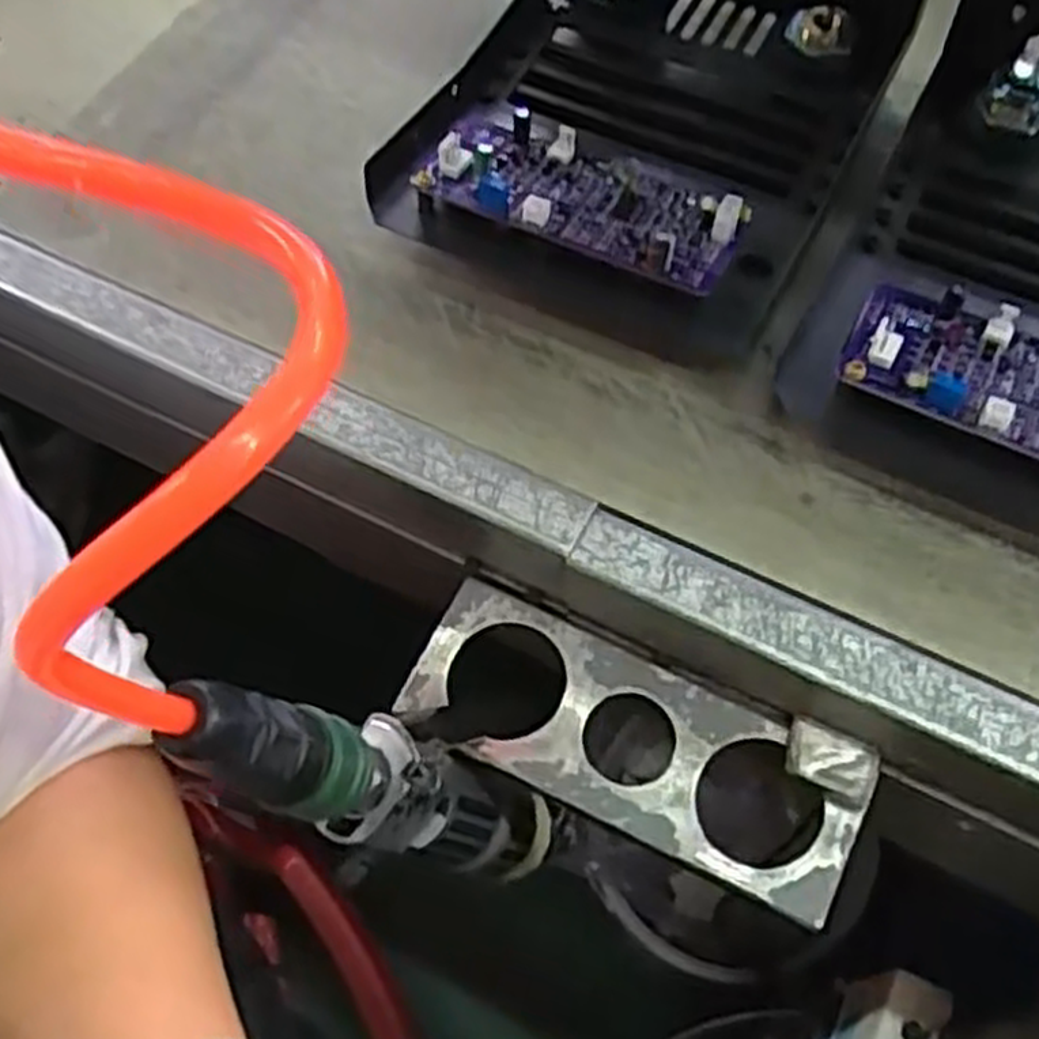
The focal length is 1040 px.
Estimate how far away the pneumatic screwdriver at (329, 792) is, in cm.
32.5
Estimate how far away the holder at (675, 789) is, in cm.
34.1
